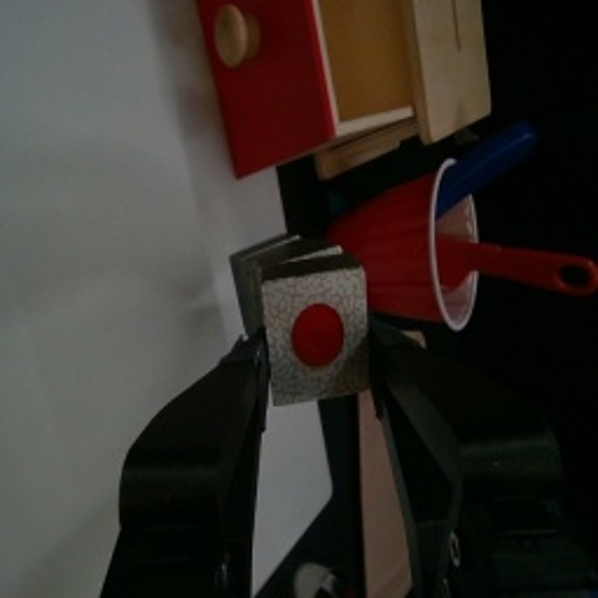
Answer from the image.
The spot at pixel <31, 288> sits 17.5 centimeters from the camera.
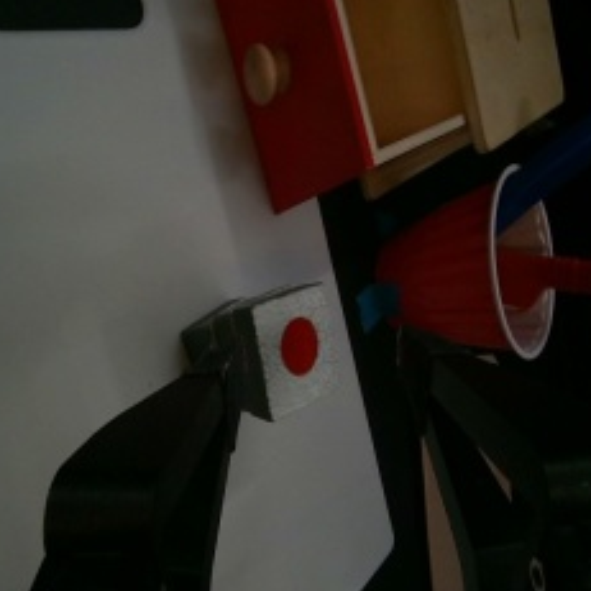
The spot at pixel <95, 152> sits 21.0 centimeters from the camera.
